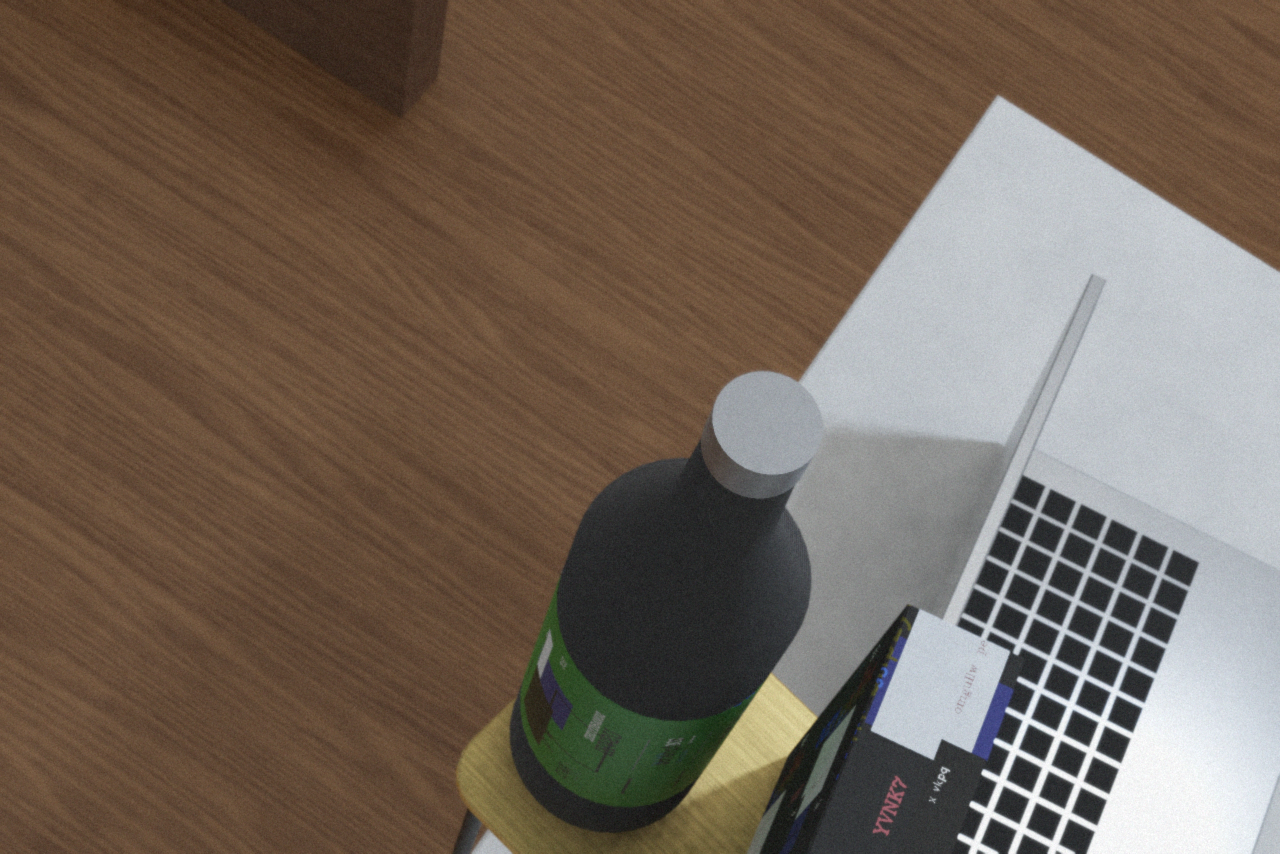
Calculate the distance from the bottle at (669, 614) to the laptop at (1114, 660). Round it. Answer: My estimate is 0.6 meters.
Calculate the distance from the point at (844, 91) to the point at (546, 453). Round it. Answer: My estimate is 0.6 meters.
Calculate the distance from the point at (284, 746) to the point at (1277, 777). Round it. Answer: My estimate is 1.1 meters.
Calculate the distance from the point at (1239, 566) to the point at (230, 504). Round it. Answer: My estimate is 1.2 meters.
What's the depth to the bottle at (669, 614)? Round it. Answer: Somewhere near 0.7 meters.
